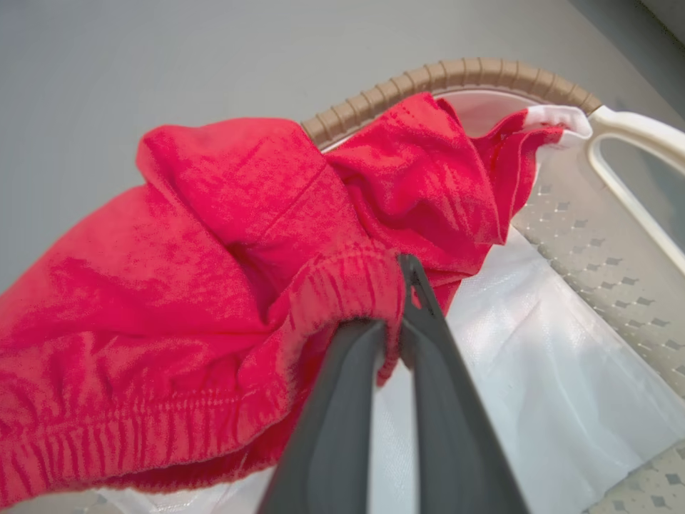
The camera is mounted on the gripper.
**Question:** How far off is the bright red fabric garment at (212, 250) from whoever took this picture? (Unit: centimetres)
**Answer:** I'd say 12.3 cm.

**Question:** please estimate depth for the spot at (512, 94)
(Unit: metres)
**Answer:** It's 0.135 m away.

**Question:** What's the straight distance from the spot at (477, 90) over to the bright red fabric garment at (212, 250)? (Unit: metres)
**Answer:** Roughly 0.122 m in a straight line.

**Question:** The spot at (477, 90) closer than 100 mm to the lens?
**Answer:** nope

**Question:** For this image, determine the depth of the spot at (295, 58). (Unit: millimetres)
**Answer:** Looks like 307 mm.

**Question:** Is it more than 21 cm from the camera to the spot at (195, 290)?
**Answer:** nope

